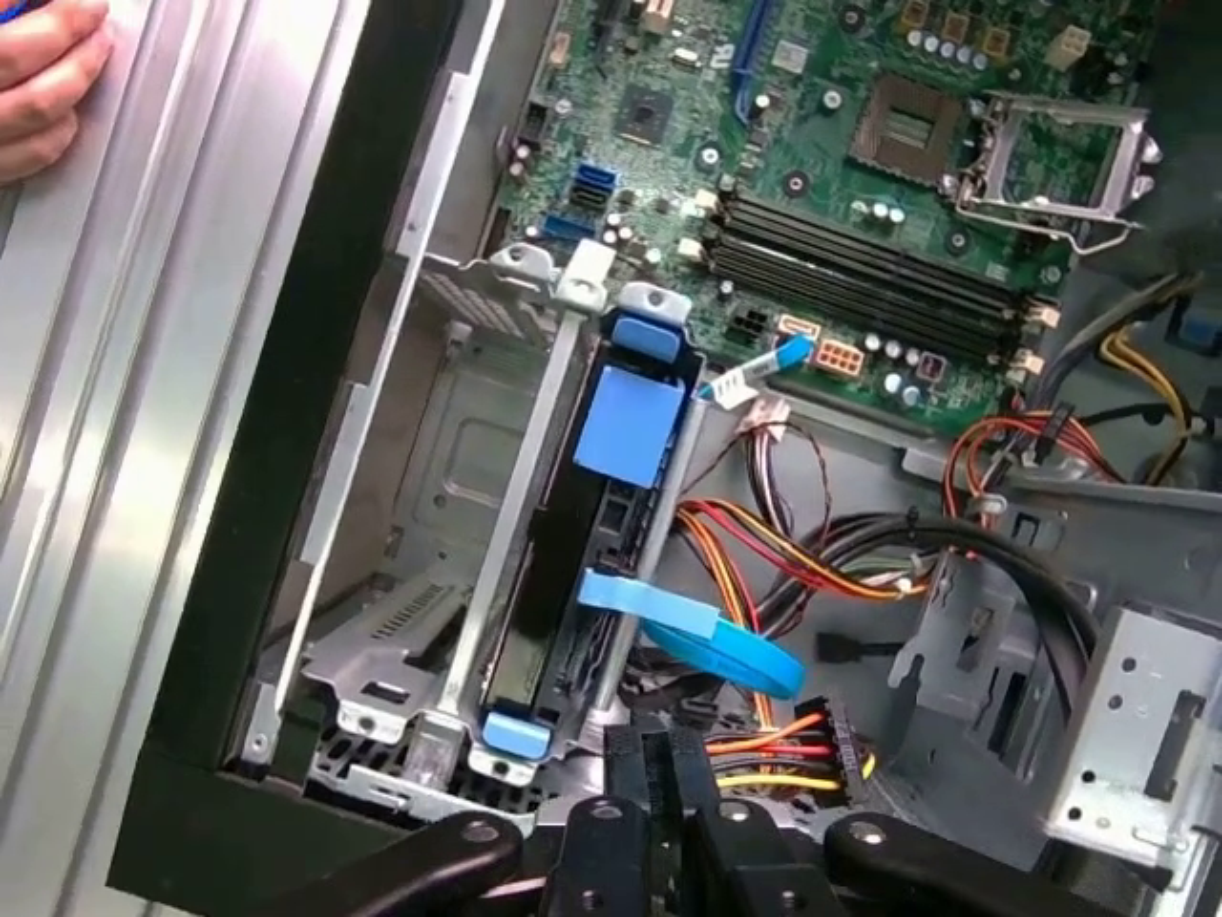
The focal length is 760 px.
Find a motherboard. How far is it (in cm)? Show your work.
Location: (770, 157)
Opposite edges: (540, 74), (1095, 230)
Apparent size = √((1095 - 540)² + (230 - 74)²) = 577 px
Physical size ≈ 24.3 cm
Depth = focal length · physical size / apparent size = 760 · 24.3 / 577 = 32.0 cm
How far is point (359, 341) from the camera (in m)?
0.173
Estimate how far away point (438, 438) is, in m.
0.340
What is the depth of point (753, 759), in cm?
16.6
